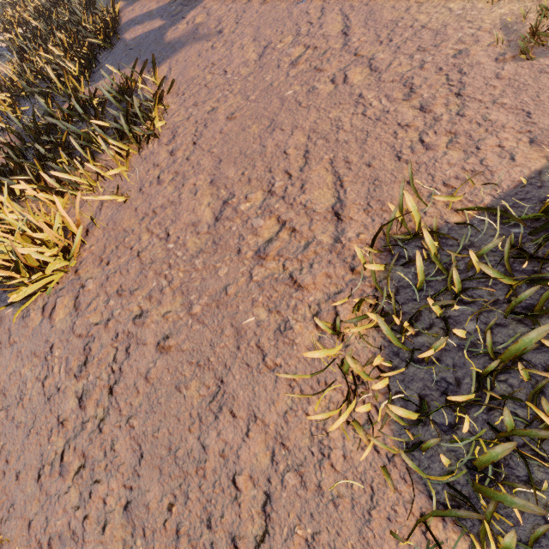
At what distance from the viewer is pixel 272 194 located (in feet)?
15.5

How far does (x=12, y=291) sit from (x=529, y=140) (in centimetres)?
921

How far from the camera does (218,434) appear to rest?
3307 mm

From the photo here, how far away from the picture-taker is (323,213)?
426cm

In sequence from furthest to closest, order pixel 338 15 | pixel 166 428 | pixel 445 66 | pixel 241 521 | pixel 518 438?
pixel 338 15 → pixel 445 66 → pixel 166 428 → pixel 241 521 → pixel 518 438

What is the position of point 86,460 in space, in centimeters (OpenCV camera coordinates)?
(-262, 258, 381)

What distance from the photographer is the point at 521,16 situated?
4.82 metres

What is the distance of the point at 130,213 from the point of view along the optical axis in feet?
18.2

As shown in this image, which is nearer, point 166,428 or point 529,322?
point 529,322

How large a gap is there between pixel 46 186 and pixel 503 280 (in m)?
8.78

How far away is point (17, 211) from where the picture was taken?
19.2 ft

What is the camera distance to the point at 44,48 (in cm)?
1147

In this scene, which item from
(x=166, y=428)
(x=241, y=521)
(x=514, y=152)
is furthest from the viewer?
(x=514, y=152)

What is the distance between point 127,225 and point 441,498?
20.0ft

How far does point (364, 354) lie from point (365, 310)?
0.55 meters

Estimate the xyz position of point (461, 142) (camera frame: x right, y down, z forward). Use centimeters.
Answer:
(281, -197, 411)

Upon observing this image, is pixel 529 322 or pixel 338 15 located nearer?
pixel 529 322

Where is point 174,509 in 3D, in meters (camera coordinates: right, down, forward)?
(-1.16, 2.72, 3.18)

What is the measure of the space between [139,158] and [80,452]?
5.81 meters

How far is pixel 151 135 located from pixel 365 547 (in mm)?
7863

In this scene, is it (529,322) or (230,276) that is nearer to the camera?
(529,322)

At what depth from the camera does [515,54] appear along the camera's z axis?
4.52 m

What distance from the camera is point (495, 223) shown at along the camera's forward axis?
3.47 metres
